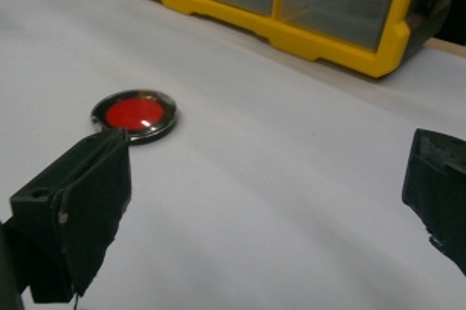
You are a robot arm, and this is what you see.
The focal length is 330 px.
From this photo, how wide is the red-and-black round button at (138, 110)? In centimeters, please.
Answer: 6.0 cm.
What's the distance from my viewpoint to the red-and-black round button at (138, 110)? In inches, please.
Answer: 9.7 in.
